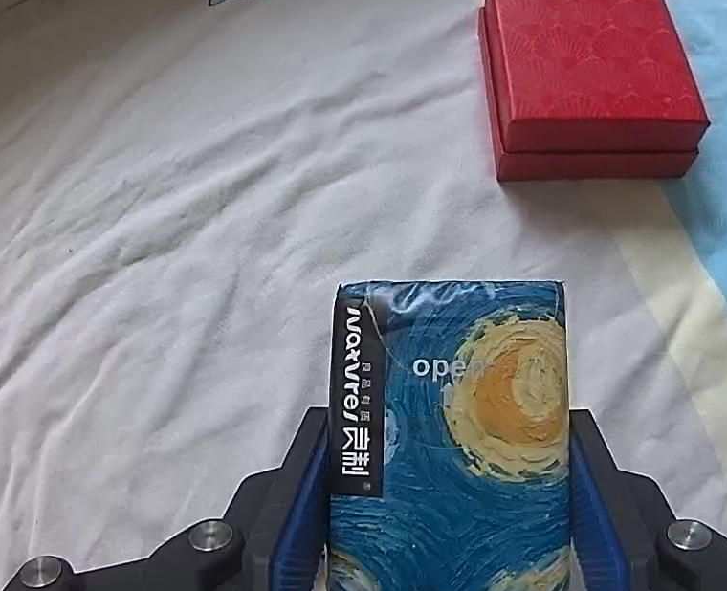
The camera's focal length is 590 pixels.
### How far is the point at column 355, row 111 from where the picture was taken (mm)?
Roughly 211 mm.

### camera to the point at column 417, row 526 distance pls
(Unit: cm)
Roughly 9.7 cm from the viewpoint.

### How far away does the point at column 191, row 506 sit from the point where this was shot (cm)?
About 17.3 cm.

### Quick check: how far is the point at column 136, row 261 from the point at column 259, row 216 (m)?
Just about 0.049 m.

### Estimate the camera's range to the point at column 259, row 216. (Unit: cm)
Depth: 20.3 cm.

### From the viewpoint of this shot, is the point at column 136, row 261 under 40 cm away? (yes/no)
yes

